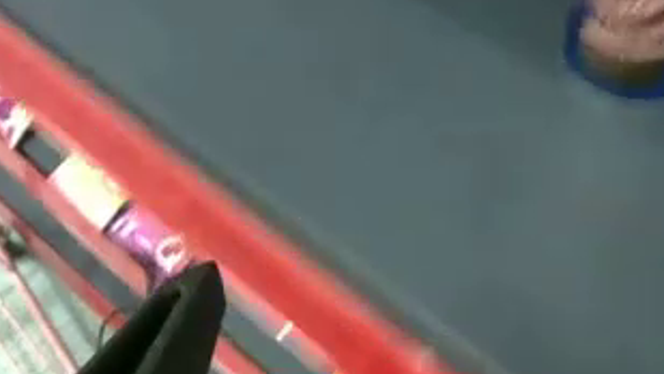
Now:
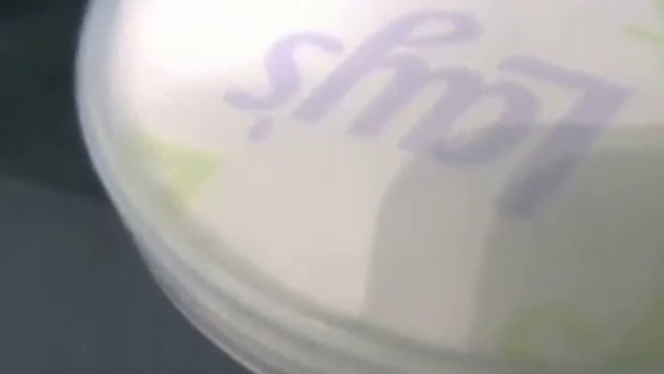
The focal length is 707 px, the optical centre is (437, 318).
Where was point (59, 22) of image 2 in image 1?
out of view
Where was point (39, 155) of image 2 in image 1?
out of view
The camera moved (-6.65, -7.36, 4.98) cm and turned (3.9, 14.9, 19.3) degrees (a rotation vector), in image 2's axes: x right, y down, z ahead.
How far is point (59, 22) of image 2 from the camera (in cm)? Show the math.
Same point in image 1: out of view, so can't triangulate
Depth ~ 35.2 cm
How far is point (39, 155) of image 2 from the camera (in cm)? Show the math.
Same point in image 1: out of view, so can't triangulate
Depth ~ 30.5 cm
